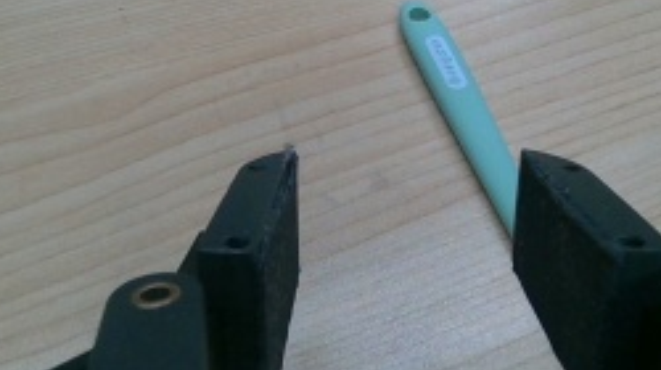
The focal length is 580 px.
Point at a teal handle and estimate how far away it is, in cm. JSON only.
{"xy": [448, 77], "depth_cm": 18.5}
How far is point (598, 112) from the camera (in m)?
0.189
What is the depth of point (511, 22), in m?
0.211
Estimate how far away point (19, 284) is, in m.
0.156
